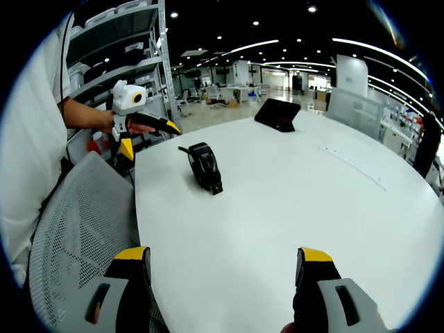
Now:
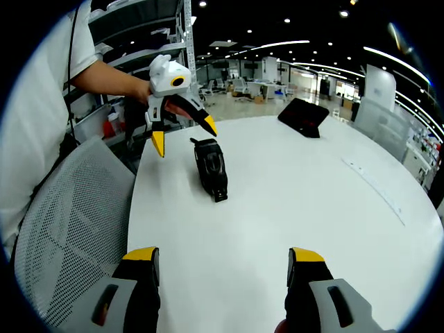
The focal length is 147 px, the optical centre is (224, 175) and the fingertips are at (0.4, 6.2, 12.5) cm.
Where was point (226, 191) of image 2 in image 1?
[221, 184]
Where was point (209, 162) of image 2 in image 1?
[204, 161]
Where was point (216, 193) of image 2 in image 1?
[212, 187]
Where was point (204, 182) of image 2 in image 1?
[200, 179]
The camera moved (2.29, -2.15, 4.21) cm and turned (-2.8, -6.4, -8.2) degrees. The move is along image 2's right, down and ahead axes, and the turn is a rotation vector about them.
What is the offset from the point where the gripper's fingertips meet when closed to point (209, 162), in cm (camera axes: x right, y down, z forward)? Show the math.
Match in image 1: (204, 161)
Lens distortion: small
With the camera's turn undone = (204, 161) rotated by (2.8, 6.4, 8.2) degrees = (223, 152)
Disparity in x = 223 - 209 = 14 px
Pixels from centre = 223 - 224 = -1 px
Depth = (focal length × move right - pixels from centre × move ahead) / disparity = (147 × 2.29 - (-1) × 4.21) / 14 = (336.63 - (-4.21)) / 14 = 340.84 / 14 = 24.3 cm
Right of the camera = (x - centre x) × depth / focal length = (209 - 224) × 24.3 / 147 = -2.5 cm
Down from the camera = (y - centre y) × depth / focal length = (162 - 175) × 24.3 / 147 = -2.1 cm
Offset = (right, down, depth) - fingertips = (-2.5, -2.1, 24.3) - (0.4, 6.2, 12.5) = (-2.9, -8.3, 11.8) cm
If I closed now, would that point be between the fingertips? no
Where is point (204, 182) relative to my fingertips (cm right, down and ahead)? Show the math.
Match in image 1: (200, 179)
Lens distortion: small
With the camera's turn undone = (200, 179) rotated by (2.8, 6.4, 8.2) degrees = (217, 170)
Disparity in x = 217 - 204 = 13 px
Pixels from centre = 217 - 224 = -7 px
Depth = (focal length × move right - pixels from centre × move ahead) / disparity = (147 × 2.29 - (-7) × 4.21) / 13 = (336.63 - (-29.47)) / 13 = 366.1 / 13 = 28.2 cm
Right of the camera = (x - centre x) × depth / focal length = (204 - 224) × 28.2 / 147 = -3.8 cm
Down from the camera = (y - centre y) × depth / focal length = (182 - 175) × 28.2 / 147 = 1.3 cm
Offset = (right, down, depth) - fingertips = (-3.8, 1.3, 28.2) - (0.4, 6.2, 12.5) = (-4.2, -4.9, 15.7) cm
If I closed now, would that point be between the fingertips? no
